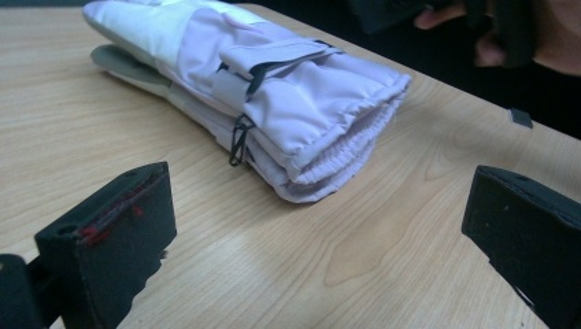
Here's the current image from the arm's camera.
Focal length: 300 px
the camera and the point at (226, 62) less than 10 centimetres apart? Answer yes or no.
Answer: No.
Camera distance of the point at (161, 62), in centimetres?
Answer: About 19.4 centimetres.
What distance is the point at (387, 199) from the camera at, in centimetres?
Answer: About 20.2 centimetres.
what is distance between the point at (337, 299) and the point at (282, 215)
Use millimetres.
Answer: About 55 millimetres.
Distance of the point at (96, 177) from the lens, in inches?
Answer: About 6.8 inches.
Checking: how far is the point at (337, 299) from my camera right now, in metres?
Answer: About 0.140 metres.
